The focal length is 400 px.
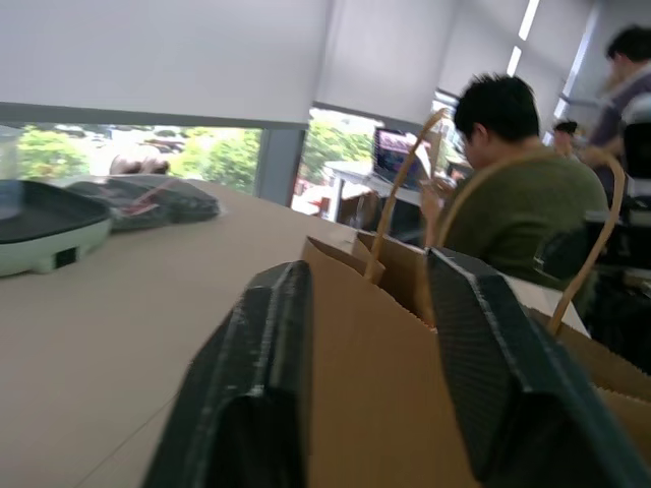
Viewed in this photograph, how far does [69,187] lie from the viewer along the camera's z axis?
1.834 feet

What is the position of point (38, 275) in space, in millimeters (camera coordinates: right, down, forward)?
(-297, 33, 421)

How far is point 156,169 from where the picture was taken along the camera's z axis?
1150 millimetres

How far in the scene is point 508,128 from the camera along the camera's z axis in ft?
3.542

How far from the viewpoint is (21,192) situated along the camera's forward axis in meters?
0.518

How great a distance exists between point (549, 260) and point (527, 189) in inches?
31.17

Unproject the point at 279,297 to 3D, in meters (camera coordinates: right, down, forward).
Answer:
(-0.008, 0.010, 0.074)

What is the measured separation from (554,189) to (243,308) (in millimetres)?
1027

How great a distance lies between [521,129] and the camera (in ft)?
3.531

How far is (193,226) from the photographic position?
25.56 inches

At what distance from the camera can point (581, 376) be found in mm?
61

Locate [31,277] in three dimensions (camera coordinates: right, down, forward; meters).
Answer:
(-0.300, 0.034, 0.416)

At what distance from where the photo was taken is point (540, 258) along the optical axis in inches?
9.43

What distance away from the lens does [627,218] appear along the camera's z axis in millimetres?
222
